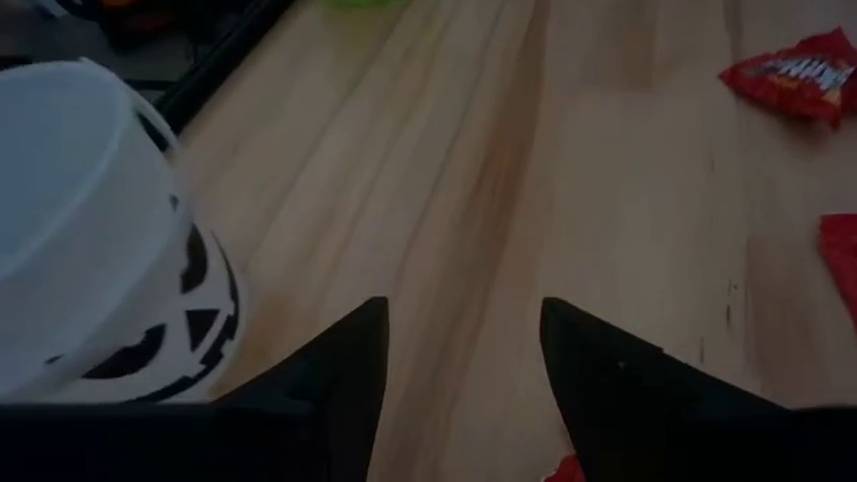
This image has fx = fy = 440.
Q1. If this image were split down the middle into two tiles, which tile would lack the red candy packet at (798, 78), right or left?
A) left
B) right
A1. A)

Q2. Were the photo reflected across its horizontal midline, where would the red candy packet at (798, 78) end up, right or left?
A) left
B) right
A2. B)

